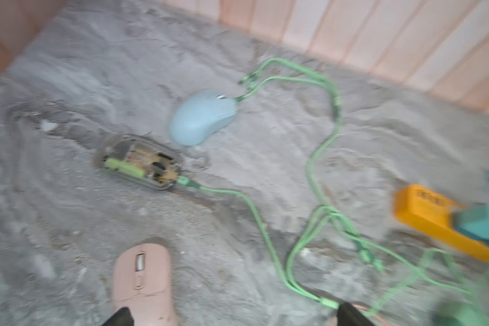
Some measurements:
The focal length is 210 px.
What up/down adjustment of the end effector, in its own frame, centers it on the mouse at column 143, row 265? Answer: down by 3.0in
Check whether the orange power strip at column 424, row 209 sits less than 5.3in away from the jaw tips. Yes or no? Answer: no
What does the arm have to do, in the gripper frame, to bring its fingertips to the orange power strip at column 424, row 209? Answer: right by 10.4in; down by 2.5in; forward by 7.5in
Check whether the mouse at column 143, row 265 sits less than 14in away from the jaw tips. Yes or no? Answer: yes
